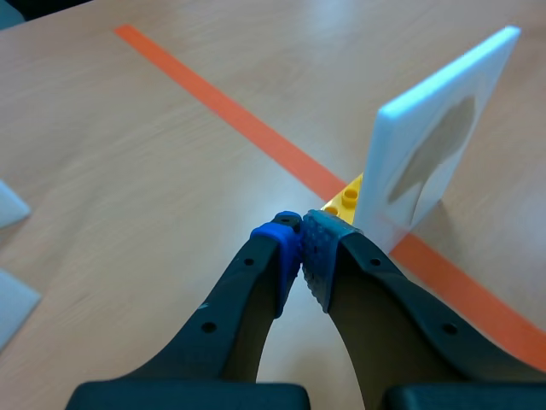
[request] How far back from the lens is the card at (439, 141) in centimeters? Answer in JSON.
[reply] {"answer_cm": 12.9}
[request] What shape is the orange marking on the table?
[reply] A long straight strip
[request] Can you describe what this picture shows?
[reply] A dark gripper with blue fingertips is next to a yellow studded piece and an upright white card on a light wooden surface, with an orange stripe running across it and two white pieces at the left edge.
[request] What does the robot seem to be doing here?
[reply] The gripper seems to be handling a yellow studded piece with an upright white card next to it.
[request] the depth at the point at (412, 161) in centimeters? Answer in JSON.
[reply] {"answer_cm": 11.9}
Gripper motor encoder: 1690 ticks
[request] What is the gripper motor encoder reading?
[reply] The gripper motor encoder reads 1690 ticks.
